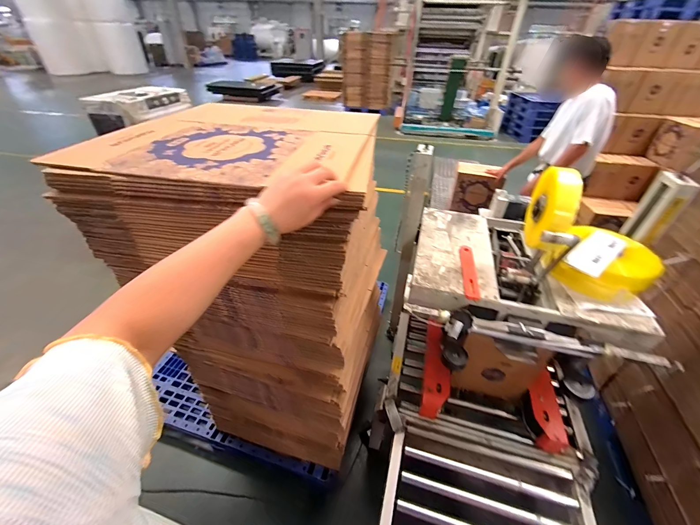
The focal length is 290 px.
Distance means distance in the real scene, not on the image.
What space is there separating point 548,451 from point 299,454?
943 millimetres

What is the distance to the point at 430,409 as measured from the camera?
1.036 metres

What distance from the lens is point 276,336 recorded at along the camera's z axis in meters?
0.766

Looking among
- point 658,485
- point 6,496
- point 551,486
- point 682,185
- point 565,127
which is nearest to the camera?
point 6,496

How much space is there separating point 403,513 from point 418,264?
0.895 m

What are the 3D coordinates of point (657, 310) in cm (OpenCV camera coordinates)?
(137.8, 21.6, 132.0)

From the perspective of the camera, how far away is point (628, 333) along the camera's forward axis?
33.03 inches

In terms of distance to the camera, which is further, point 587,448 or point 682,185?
point 587,448

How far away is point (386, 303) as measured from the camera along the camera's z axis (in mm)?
2178

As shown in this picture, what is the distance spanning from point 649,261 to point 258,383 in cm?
129.1

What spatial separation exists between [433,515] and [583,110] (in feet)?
6.977

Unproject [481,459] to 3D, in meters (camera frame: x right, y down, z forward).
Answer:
(0.495, 0.741, 1.109)

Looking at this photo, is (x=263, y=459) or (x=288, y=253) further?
(x=263, y=459)

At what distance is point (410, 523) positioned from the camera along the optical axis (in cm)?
103.6

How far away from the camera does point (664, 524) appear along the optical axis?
114.9 centimetres

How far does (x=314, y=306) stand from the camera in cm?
65.6

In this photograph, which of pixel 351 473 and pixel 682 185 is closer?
pixel 682 185

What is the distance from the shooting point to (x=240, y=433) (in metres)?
1.322

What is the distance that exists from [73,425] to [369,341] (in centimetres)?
108.1

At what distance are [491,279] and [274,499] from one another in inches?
53.30

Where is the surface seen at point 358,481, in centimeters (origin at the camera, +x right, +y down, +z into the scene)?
(4.0, 103.1, 138.4)

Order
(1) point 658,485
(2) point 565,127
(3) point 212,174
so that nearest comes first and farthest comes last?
(3) point 212,174, (1) point 658,485, (2) point 565,127

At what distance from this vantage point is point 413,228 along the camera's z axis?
1220 mm
